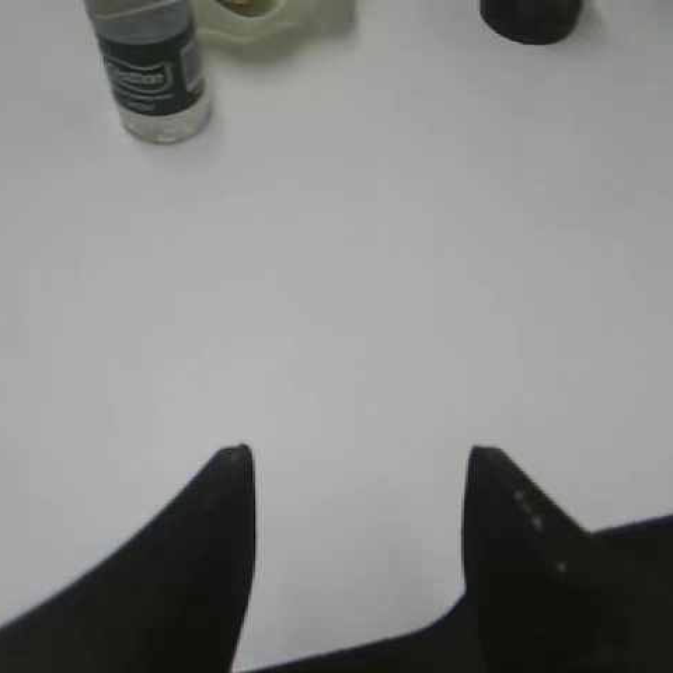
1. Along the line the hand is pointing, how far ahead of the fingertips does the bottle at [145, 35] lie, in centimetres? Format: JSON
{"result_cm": 31.9}
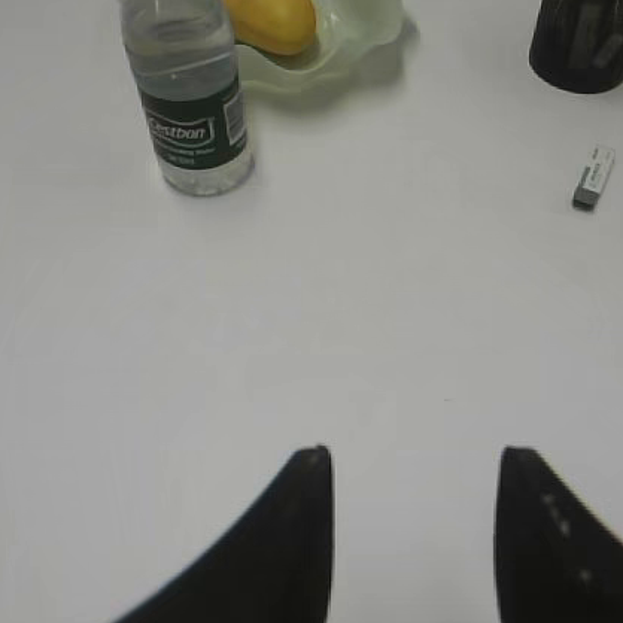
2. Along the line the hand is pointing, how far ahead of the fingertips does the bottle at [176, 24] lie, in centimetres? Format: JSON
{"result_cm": 31.6}
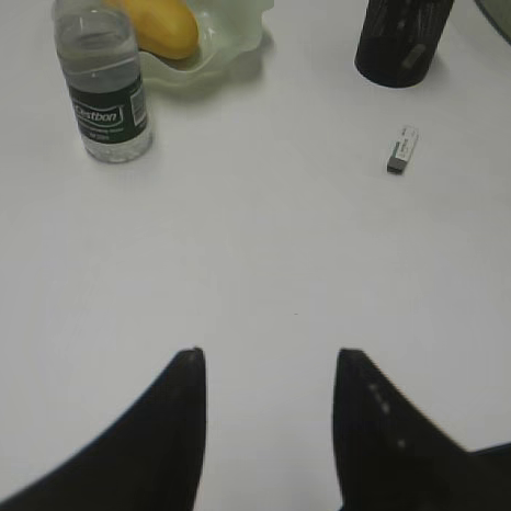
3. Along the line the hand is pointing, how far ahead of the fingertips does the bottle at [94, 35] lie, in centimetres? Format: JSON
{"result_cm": 31.5}
